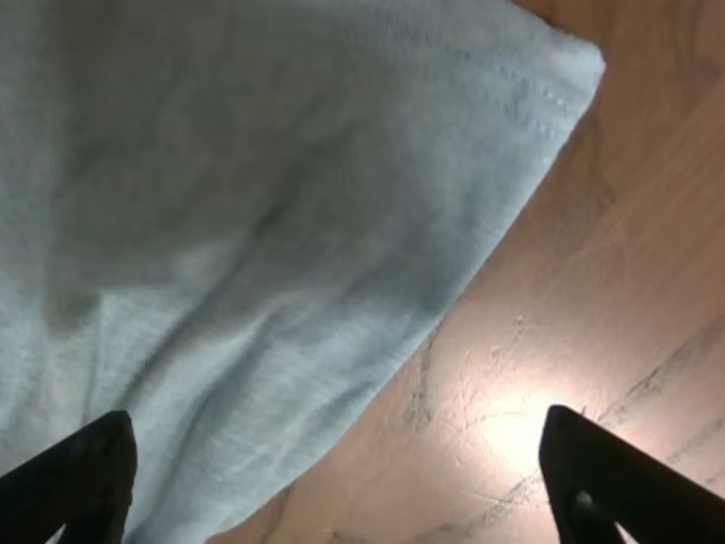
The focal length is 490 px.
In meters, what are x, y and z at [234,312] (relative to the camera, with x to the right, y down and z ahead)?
(-0.035, 0.011, 0.134)

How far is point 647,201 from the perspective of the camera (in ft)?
0.421

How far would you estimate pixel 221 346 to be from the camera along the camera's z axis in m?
0.136

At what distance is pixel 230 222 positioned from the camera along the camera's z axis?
0.421 ft

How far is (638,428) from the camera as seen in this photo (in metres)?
0.143

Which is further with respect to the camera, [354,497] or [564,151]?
[354,497]

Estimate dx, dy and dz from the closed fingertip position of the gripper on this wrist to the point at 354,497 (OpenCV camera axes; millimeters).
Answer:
(3, 33, 52)

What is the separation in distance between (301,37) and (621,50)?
7.7 cm

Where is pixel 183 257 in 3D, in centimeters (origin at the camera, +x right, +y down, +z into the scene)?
(-4.9, -0.4, 13.0)

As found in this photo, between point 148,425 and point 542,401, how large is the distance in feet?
0.374

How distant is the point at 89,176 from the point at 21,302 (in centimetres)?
4.3

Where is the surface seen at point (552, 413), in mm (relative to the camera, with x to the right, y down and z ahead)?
(36, 27, 95)

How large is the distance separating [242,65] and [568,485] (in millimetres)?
115

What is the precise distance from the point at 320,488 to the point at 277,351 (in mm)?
45

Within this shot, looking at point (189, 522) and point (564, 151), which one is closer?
point (564, 151)

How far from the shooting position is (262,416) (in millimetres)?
141

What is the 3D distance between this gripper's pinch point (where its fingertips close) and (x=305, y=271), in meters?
0.051

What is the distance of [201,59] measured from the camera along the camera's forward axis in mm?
119

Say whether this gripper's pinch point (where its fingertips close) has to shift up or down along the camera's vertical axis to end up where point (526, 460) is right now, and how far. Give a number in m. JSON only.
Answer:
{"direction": "down", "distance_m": 0.020}

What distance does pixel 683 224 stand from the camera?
130 mm

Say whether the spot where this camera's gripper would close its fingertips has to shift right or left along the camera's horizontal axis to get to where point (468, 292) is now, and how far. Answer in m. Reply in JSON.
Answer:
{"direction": "right", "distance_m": 0.034}

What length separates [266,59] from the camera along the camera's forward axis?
0.119 metres

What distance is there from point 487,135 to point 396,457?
0.093 m

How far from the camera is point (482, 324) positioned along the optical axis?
13.5 cm
